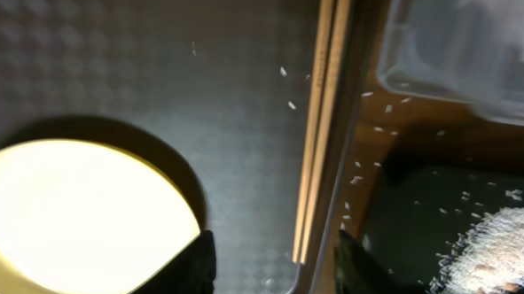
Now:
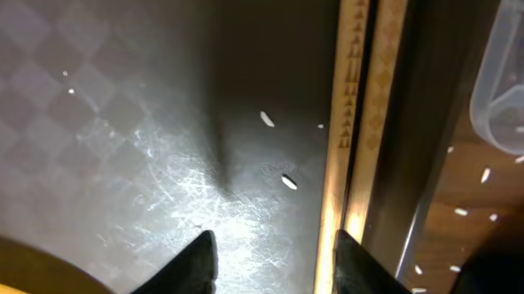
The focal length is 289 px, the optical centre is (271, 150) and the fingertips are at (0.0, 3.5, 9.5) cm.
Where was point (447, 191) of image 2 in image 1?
[366, 116]
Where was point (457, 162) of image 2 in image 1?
[369, 101]
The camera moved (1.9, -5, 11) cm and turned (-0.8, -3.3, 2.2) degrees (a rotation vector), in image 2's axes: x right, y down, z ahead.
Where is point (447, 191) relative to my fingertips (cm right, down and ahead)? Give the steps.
In image 1: (366, 116)
Lens distortion: small
Without the rotation = (366, 116) rotated by (0.8, 3.3, -2.2) degrees = (384, 107)
Shift in y = 107 - 191 = -84 px
Pixels from centre = 107 - 150 = -43 px
Depth = (focal length * move down - pixels from centre * move ahead) / shift = (289 * (-5) - (-43) * 11) / (-84) = (-1445 - (-473)) / (-84) = -972 / (-84) = 11.6 cm
Right of the camera = (x - centre x) * depth / focal length = (447 - 271) * 11.6 / 289 = 7.1 cm
Down from the camera = (y - centre y) * depth / focal length = (191 - 150) * 11.6 / 289 = 1.6 cm
Offset = (right, down, depth) - fingertips = (7.1, 1.6, 11.6) - (0.0, 3.5, 9.5) = (7.1, -1.9, 2.1) cm
Between the fingers? no
